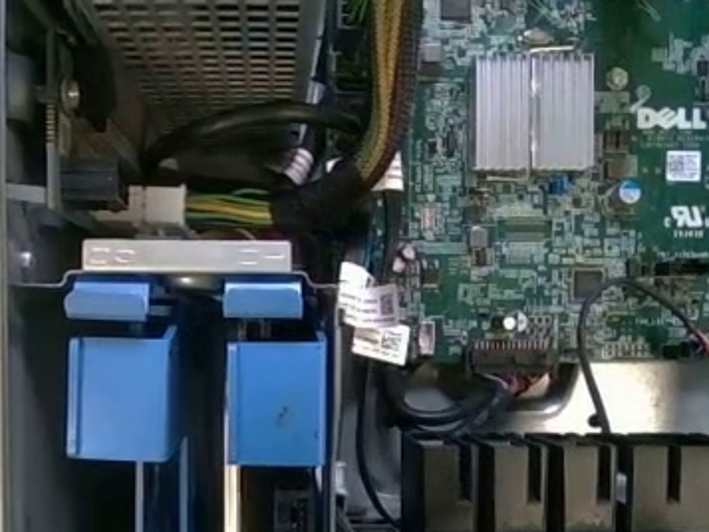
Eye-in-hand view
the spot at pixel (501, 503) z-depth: 231 millimetres
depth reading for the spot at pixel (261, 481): 170 millimetres
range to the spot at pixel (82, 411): 158 millimetres
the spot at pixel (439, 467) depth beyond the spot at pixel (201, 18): 51 millimetres
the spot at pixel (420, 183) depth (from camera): 312 millimetres
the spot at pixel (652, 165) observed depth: 322 millimetres
